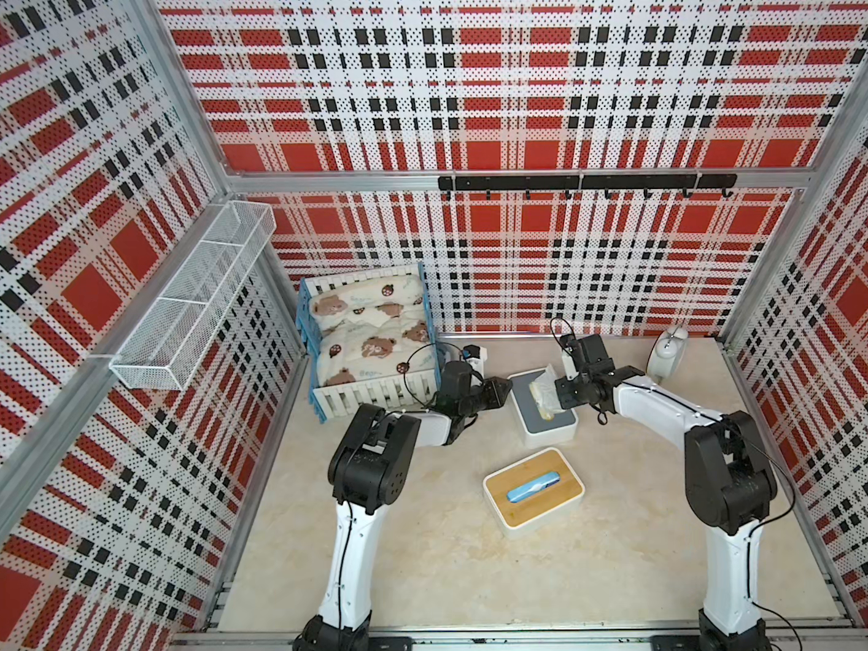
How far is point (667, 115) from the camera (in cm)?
84.3
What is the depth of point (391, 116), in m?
0.834
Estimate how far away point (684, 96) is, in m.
0.818
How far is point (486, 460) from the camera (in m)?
1.001
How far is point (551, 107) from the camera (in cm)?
82.4
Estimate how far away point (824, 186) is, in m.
0.905
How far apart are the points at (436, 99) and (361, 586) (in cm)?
83.0
